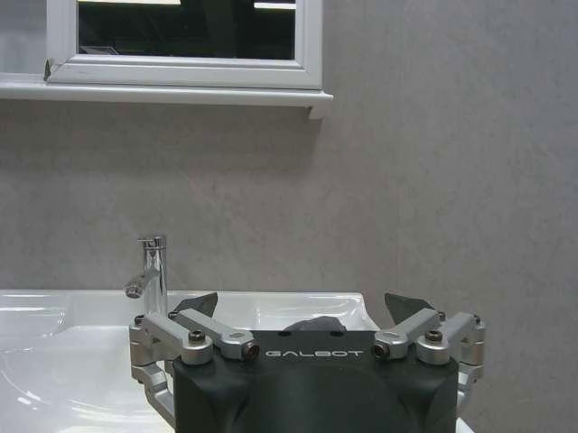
Who's closer to the camera, the spot at pixel (74, 65) or the spot at pixel (388, 142)? Answer in JSON.
=> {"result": "spot at pixel (74, 65)"}
Please tell me whether the spot at pixel (367, 142) or the spot at pixel (153, 87) is farther from the camera. Answer in JSON.
=> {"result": "spot at pixel (367, 142)"}
Measure the spot at pixel (367, 142) to the spot at pixel (388, 142), straight line. Measure in cm. Round it. Answer in JSON.
=> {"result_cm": 5}
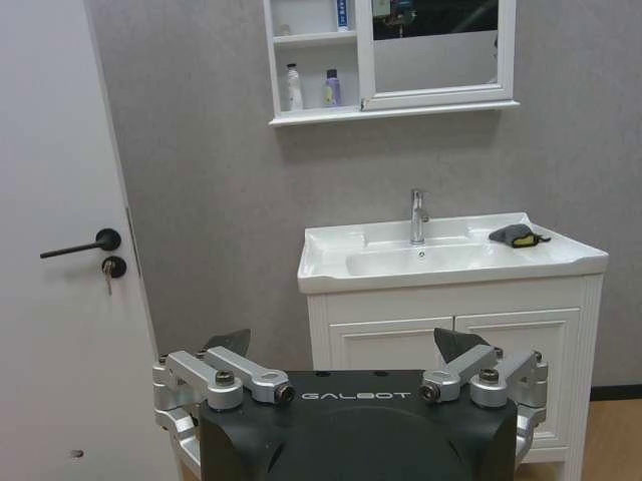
Who's closer to the camera, the spot at pixel (529, 24) or the spot at pixel (151, 300)? Answer in JSON.
=> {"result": "spot at pixel (529, 24)"}
Please tell me whether the spot at pixel (380, 264) or the spot at pixel (320, 341) is farther from the camera. Answer in JSON.
=> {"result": "spot at pixel (380, 264)"}
Measure the spot at pixel (380, 264) to the spot at pixel (529, 24), straight line. Measure in cm. Round it. Answer in JSON.
=> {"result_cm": 90}
